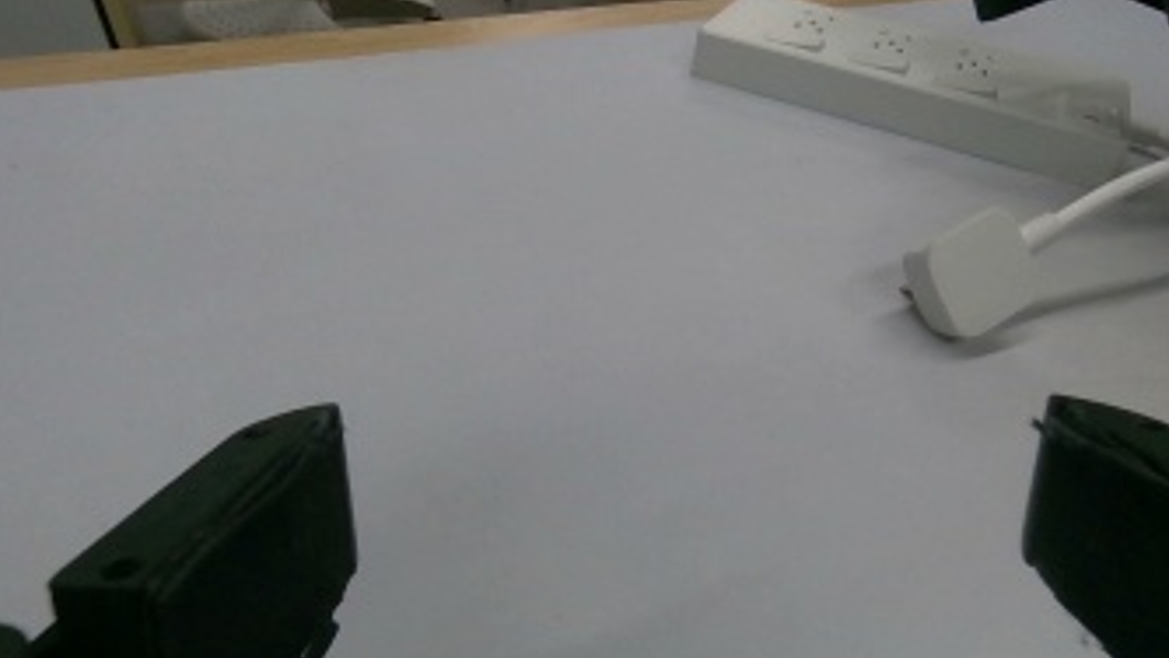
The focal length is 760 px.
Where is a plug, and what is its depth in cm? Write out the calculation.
Location: (971, 274)
Opposite edges: (917, 309), (1027, 248)
Size in the image = √((1027 − 917)² + (309 − 248)²) = 126 px
Real size ≈ 4.1 cm
Distance = focal length × real size ÷ size in the image = 760 × 4.1 ÷ 126 = 24.7 cm
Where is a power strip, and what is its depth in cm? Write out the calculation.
Location: (1009, 106)
Opposite edges: (708, 24), (1124, 137)
Size in the image = √((1124 − 708)² + (137 − 24)²) = 431 px
Real size ≈ 20.8 cm
Distance = focal length × real size ÷ size in the image = 760 × 20.8 ÷ 431 = 36.7 cm
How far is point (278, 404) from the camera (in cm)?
21.7
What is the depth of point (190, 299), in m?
0.246
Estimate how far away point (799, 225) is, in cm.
31.1
